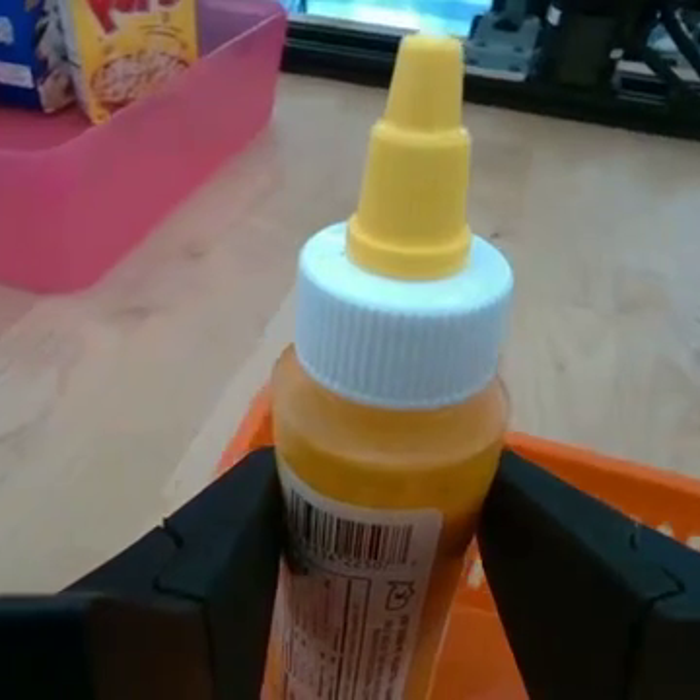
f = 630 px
Prompt: What planar nudge makes the fingers point straight at the pink carton @ (10, 195)? (Unit: cm)
Response: 12.4 to the left / 3.2 up

Prompt: Estimate the distance between the fingertips and the yellow mustard bottle. (Unit: cm) Number only.
Response: 3.8

Prompt: How much distance separates the camera from the pink carton @ (10, 195)? (Unit: cm) Number only.
Response: 23.3

